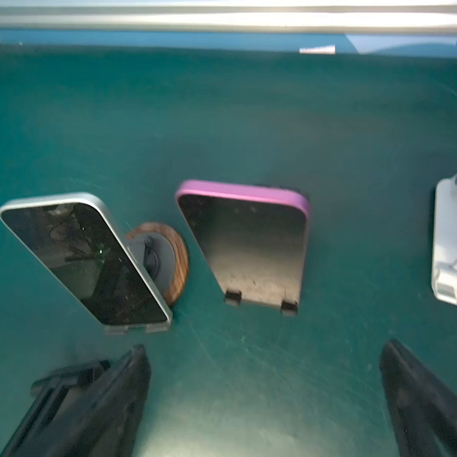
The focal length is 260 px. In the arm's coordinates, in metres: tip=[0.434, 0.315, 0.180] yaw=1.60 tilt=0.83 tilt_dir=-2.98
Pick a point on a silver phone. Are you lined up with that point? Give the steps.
Silver phone: at (82, 257)
Where the gripper would land if it went straight down: (283, 339)
Gap right in the picture ≈ -0.147 m
Gap up in the picture ≈ 0.057 m
Picture right, in the arm's axes = (cos(yaw), sin(yaw)) = (cos(1.60), sin(1.60)) = (-0.029, 1.000)
Picture up, in the arm's axes = (-sin(yaw), cos(yaw)) = (-1.000, -0.029)
Move = gap right × picture right + gap up × picture up = -0.147 × (-0.029, 1.000) + 0.057 × (-1.000, -0.029) = (-0.053, -0.149) m
New position = tip + move = (0.434, 0.315) + (-0.053, -0.149) = (0.381, 0.166) m
Distance to move = √((-0.053)² + (-0.149)²) = 0.158 m
Lined up (within 0.02 m)? 0.158 ≥ 0.02, so no
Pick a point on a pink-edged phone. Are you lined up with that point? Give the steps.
Pink-edged phone: at (244, 245)
Where the gripper would land if it went straight down: (283, 339)
Gap right in the picture ≈ -0.016 m
Gap up in the picture ≈ 0.058 m
Picture right, in the arm's axes = (cos(yaw), sin(yaw)) = (cos(1.60), sin(1.60)) = (-0.029, 1.000)
Picture up, in the arm's axes = (-sin(yaw), cos(yaw)) = (-1.000, -0.029)
Move = gap right × picture right + gap up × picture up = -0.016 × (-0.029, 1.000) + 0.058 × (-1.000, -0.029) = (-0.058, -0.018) m
New position = tip + move = (0.434, 0.315) + (-0.058, -0.018) = (0.376, 0.297) m
Distance to move = √((-0.058)² + (-0.018)²) = 0.061 m
Lined up (within 0.02 m)? 0.061 ≥ 0.02, so no
